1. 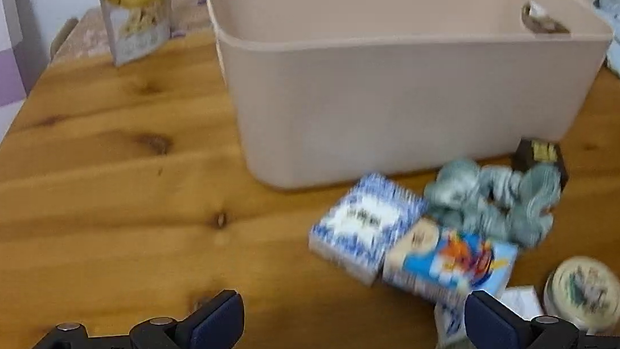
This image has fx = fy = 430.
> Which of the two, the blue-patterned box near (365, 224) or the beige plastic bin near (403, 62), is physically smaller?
the blue-patterned box
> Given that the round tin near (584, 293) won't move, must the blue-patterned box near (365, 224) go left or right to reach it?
right
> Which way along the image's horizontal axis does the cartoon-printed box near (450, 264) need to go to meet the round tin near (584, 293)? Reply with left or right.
right
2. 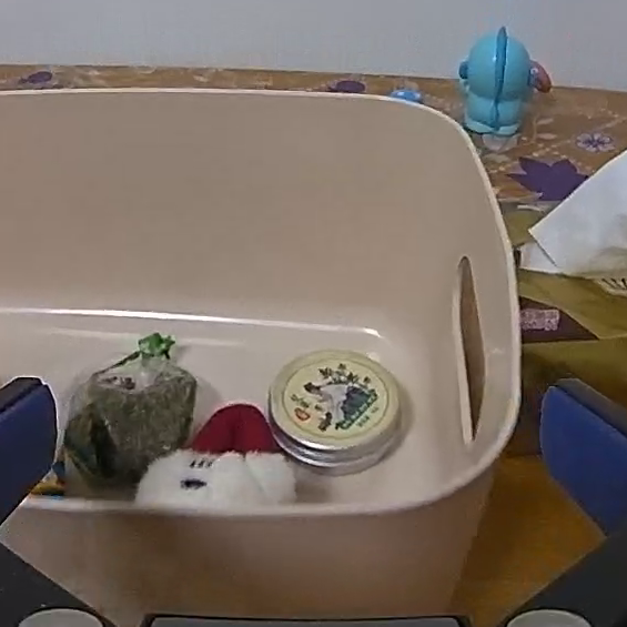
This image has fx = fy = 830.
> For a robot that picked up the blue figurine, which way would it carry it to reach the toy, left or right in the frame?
left
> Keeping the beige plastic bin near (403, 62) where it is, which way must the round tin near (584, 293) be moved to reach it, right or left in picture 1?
left
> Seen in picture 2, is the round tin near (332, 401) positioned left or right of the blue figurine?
left
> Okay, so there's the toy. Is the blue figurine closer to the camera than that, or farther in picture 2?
farther
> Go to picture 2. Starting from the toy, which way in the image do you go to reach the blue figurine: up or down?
up
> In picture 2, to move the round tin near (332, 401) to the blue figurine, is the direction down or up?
up
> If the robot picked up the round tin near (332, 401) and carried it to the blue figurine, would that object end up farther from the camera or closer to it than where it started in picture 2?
farther
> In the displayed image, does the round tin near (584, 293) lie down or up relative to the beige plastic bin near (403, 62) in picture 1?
down
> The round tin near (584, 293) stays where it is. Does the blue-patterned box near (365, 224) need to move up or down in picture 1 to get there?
down
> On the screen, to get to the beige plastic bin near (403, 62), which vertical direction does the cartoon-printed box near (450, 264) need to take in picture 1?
up
